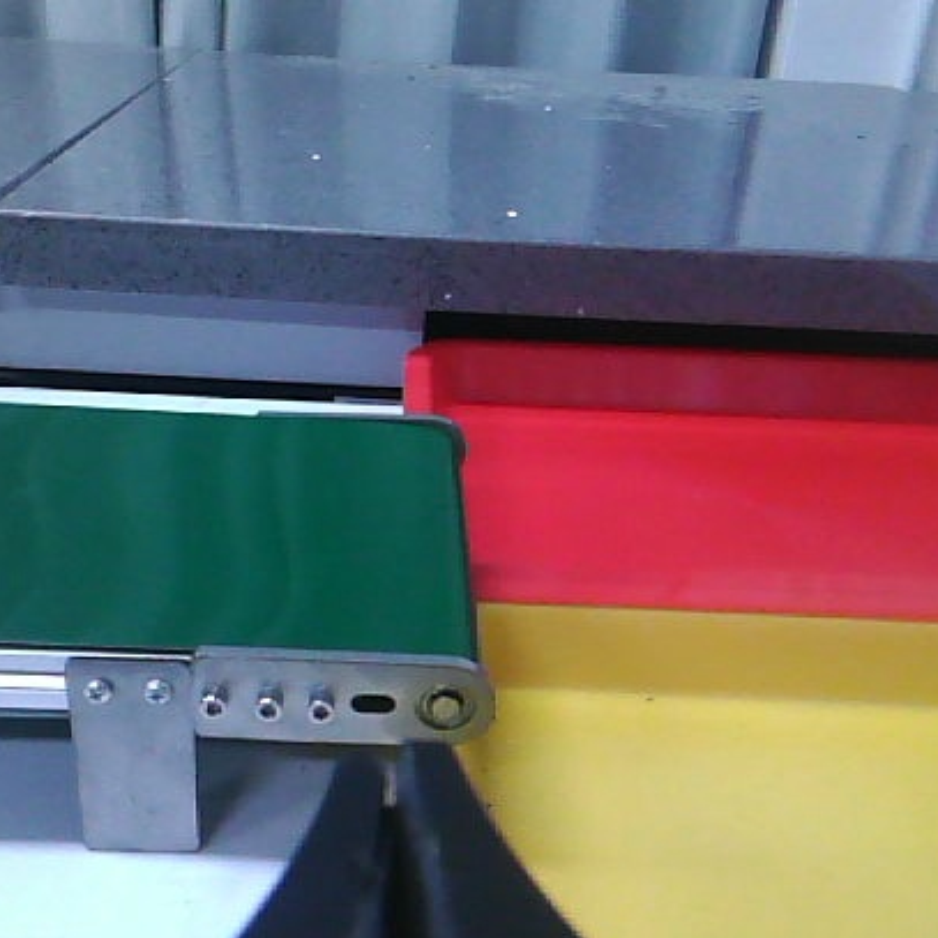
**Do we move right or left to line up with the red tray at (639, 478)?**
I'd say right.

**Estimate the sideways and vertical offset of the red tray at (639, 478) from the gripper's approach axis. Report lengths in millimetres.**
Shift 114 mm right and 99 mm down.

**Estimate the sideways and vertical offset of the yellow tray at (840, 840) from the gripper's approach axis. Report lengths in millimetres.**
Go 131 mm right and 138 mm down.

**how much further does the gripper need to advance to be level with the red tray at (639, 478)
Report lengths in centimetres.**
That'd be 42.3 cm.

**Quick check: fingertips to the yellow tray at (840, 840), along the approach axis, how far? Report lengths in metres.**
0.192 m forward.

